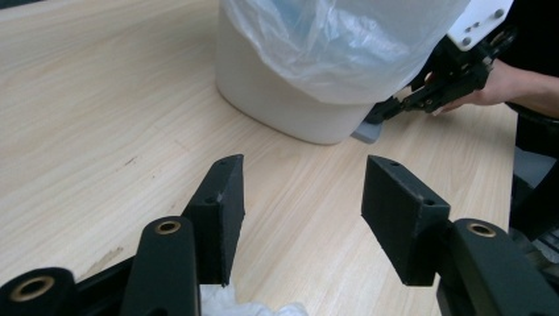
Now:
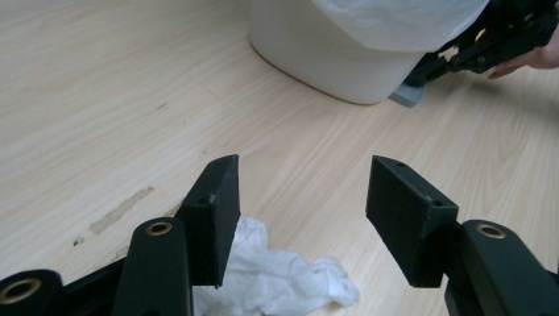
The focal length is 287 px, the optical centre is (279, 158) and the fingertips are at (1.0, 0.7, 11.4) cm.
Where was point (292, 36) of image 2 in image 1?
[255, 87]
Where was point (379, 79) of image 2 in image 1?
[338, 123]
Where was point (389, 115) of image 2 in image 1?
[351, 153]
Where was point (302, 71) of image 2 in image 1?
[268, 116]
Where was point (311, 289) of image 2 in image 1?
out of view
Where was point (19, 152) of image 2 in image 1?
out of view
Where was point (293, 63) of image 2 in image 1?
[258, 110]
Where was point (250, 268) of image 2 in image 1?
out of view
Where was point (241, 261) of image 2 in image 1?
out of view
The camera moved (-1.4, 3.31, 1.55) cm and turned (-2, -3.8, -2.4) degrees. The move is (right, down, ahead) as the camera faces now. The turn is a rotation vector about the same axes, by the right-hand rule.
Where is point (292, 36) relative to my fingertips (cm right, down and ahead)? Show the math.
Same point in image 1: (255, 87)
Lens distortion: small
With the camera's turn undone = (255, 87) rotated by (2, 3.8, 2.4) degrees = (277, 76)
Parallax in y = 76 - 36 = 40 px
Pixels from centre = 76 - 158 = -82 px
Depth = (focal length * move down - pixels from centre * move ahead) / parallax = (287 * 3.31 - (-82) * 1.55) / 40 = (949.97 - (-127.1)) / 40 = 1077.07 / 40 = 26.9 cm
Right of the camera = (x - centre x) * depth / focal length = (292 - 279) * 26.9 / 287 = 1.2 cm
Down from the camera = (y - centre y) * depth / focal length = (36 - 158) * 26.9 / 287 = -11.4 cm
From the fingertips = (right, down, depth) - fingertips = (1.2, -11.4, 26.9) - (1.0, 0.7, 11.4) = (0.2, -12.1, 15.5) cm
Would closing now pinch that exact spot? no
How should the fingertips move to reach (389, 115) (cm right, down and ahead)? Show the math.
Same point in image 1: (351, 153)
Lens distortion: small
With the camera's turn undone = (351, 153) rotated by (2, 3.8, 2.4) degrees = (372, 146)
Parallax in y = 146 - 115 = 31 px
Pixels from centre = 146 - 158 = -12 px
Depth = (focal length * move down - pixels from centre * move ahead) / parallax = (287 * 3.31 - (-12) * 1.55) / 31 = (949.97 - (-18.6)) / 31 = 968.57 / 31 = 31.2 cm
Right of the camera = (x - centre x) * depth / focal length = (389 - 279) * 31.2 / 287 = 12.0 cm
Down from the camera = (y - centre y) * depth / focal length = (115 - 158) * 31.2 / 287 = -4.7 cm
From the fingertips = (right, down, depth) - fingertips = (12.0, -4.7, 31.2) - (1.0, 0.7, 11.4) = (11.0, -5.4, 19.8) cm
Would closing now pinch that exact spot? no
